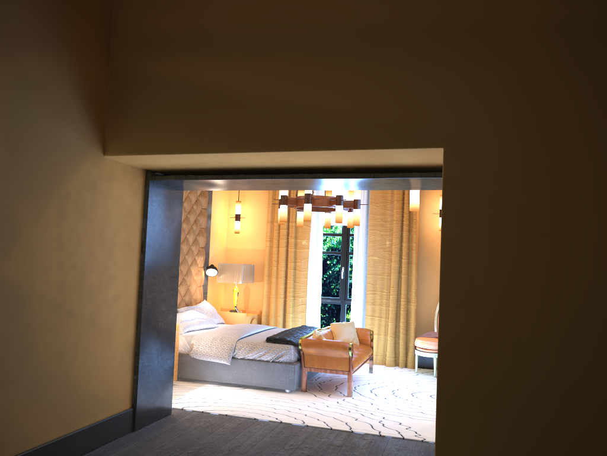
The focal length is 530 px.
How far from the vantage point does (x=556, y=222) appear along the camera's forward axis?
10.0 feet

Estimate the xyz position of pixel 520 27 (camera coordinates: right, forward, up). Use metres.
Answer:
(1.31, 3.18, 1.28)

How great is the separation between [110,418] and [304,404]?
205 cm

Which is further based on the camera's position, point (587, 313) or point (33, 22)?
point (33, 22)

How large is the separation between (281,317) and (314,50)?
5.40 m

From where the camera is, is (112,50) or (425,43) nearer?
(425,43)

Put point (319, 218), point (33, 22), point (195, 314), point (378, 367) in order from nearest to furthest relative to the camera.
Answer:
point (33, 22), point (195, 314), point (378, 367), point (319, 218)

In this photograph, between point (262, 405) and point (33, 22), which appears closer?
point (33, 22)

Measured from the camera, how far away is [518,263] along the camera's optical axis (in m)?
3.10

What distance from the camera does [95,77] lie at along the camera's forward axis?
12.7ft

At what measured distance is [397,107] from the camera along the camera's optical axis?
336 centimetres

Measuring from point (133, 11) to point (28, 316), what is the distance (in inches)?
92.4

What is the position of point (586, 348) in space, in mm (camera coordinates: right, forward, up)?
(1598, 2967, -619)

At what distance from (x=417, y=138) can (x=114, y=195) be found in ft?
7.72

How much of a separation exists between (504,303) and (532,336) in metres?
0.24

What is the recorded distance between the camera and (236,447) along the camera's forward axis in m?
4.11

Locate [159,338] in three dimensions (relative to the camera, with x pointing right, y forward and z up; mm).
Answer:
(-1290, 4696, -884)

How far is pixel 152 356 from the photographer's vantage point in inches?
181

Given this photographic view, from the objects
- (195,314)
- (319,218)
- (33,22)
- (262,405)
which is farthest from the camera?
(319,218)

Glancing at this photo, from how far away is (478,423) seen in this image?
310cm

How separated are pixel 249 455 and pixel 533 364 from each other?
2.16 m

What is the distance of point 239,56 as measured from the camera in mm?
3704

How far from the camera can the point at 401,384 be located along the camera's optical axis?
6.59 m
